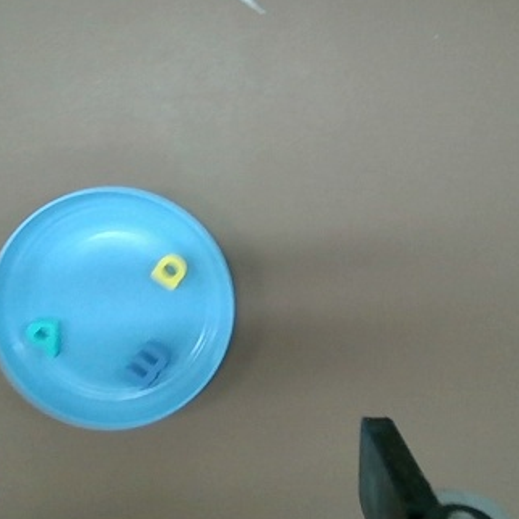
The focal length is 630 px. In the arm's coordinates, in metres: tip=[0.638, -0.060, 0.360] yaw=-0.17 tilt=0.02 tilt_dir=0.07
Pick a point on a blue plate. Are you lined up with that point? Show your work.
Blue plate: at (107, 340)
Spot straight below the gripper: (198, 237)
Error right in the picture: about -0.078 m
Error up in the picture: about -0.088 m
Picture right, in the arm's axes = (cos(yaw), sin(yaw)) = (cos(-0.17), sin(-0.17)) = (0.986, -0.169)
Picture up, in the arm's axes = (-sin(yaw), cos(yaw)) = (0.169, 0.986)
Move = error right * picture right + error up * picture up = -0.078 * (0.986, -0.169) + (-0.088) * (0.169, 0.986) = (-0.092, -0.074) m
Goal = tip + move = (0.638, -0.060) + (-0.092, -0.074) = (0.546, -0.134) m
Length of the move = sqrt((-0.092)^2 + (-0.074)^2) = 0.118 m
Lined up (within 0.02 m)? 0.118 >= 0.02, so no
